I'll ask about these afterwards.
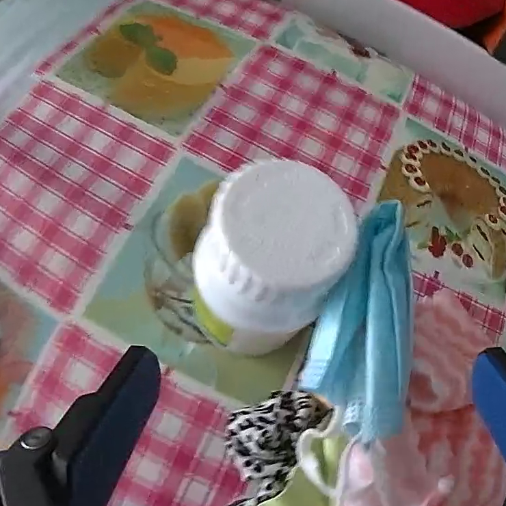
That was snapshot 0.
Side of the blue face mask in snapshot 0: right.
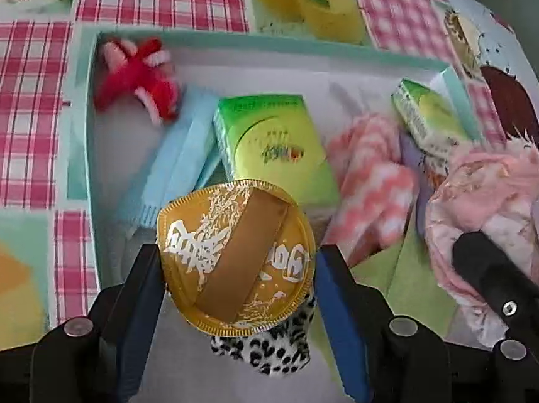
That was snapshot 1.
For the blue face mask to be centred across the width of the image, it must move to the right.
